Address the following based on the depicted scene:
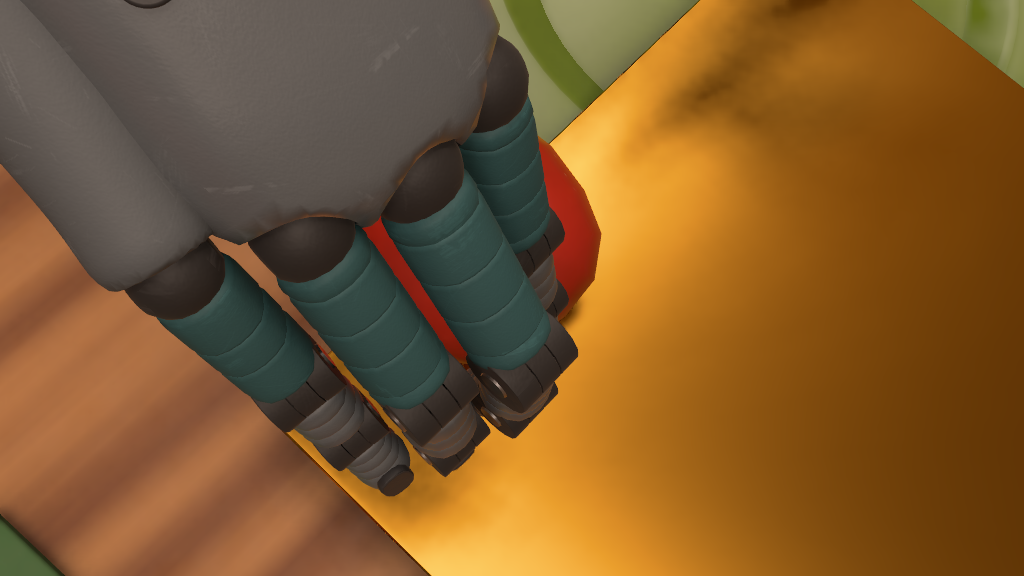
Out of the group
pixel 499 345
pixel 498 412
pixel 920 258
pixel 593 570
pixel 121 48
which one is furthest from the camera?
pixel 920 258

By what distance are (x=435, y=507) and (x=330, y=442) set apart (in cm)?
16.9

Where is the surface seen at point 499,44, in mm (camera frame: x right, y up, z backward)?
(-2, 41, -153)

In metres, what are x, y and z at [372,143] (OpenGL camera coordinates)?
(-0.021, 0.021, -0.136)

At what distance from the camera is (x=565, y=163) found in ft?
1.269

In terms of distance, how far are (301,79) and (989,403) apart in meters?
0.339

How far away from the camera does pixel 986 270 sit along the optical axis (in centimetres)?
39.2

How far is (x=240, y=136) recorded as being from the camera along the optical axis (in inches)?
5.04

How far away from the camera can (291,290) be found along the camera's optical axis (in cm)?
14.6

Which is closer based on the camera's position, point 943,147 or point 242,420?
point 242,420

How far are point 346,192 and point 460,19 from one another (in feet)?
0.108

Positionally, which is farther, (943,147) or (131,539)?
(943,147)

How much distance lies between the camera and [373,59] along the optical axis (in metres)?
0.134

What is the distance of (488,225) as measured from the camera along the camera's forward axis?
157mm

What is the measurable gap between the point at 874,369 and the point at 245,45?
31.5cm

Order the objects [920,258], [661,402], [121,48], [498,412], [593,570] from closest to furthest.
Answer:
1. [121,48]
2. [498,412]
3. [593,570]
4. [661,402]
5. [920,258]

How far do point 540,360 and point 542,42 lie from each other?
27.1 cm

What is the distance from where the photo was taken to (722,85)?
1.335ft

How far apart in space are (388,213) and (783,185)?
0.283 m

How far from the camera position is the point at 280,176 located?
0.432ft

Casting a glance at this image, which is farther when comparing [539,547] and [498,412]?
[539,547]

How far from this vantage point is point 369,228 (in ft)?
1.090

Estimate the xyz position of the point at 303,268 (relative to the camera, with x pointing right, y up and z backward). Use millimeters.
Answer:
(-32, 3, -140)
